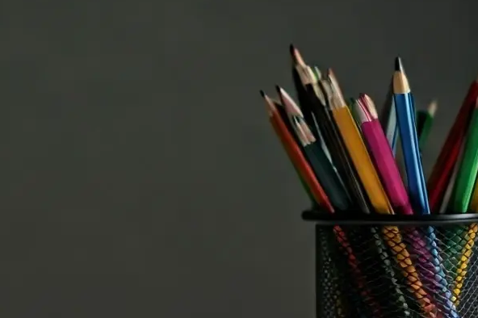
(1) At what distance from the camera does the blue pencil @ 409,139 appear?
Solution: 85.2 cm
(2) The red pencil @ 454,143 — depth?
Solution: 87.3 cm
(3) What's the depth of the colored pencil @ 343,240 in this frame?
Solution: 86.4 cm
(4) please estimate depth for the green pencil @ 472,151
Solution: 85.5 cm
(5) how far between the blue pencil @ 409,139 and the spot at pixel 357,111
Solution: 2.9 cm
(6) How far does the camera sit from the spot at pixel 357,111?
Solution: 84.5 cm
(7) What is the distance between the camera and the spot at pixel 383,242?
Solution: 85.3 cm
